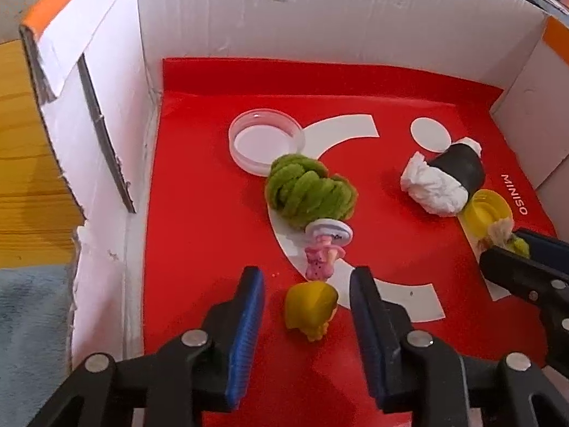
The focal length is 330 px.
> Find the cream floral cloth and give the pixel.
The camera can't see the cream floral cloth from here.
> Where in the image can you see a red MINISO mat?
<207, 249>
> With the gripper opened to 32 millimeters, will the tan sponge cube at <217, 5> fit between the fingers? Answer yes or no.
I can't see the tan sponge cube here.
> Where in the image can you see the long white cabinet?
There isn't a long white cabinet in this view.
